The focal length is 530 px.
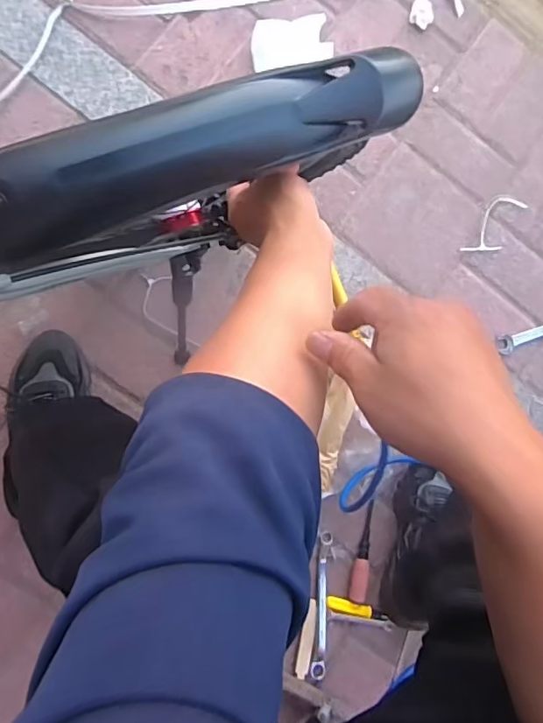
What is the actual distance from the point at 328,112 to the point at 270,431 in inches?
8.65

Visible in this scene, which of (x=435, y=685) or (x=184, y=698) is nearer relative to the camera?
(x=184, y=698)

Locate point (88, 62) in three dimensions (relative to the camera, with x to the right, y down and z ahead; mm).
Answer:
(-277, -451, 794)

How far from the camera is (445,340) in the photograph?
28.1 centimetres

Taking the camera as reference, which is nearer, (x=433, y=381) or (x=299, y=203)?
(x=433, y=381)

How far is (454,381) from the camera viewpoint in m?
0.273

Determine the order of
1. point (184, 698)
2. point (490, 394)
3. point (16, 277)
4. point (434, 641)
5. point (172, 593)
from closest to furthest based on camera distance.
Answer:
point (184, 698) < point (172, 593) < point (490, 394) < point (16, 277) < point (434, 641)

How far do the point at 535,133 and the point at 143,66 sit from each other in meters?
0.673

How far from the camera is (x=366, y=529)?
2.732ft

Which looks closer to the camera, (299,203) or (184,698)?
(184,698)

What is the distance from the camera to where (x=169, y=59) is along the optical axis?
2.671 feet

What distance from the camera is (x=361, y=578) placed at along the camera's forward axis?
2.695 feet

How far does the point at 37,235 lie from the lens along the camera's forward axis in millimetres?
392

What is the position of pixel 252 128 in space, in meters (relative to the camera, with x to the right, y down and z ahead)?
(-0.013, -0.160, 0.360)

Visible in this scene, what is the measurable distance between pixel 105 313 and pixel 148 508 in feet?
1.939

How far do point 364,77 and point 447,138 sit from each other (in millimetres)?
607

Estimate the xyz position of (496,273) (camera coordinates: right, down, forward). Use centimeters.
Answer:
(37.8, -14.8, 88.4)

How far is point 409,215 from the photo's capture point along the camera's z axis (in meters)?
0.874

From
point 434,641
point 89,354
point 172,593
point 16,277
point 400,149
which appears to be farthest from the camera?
point 400,149

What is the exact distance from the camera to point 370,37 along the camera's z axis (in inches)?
34.07

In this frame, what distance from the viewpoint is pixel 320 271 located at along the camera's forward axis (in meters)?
0.408

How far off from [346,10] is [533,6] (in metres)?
0.342

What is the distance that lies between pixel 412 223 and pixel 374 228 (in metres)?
0.069
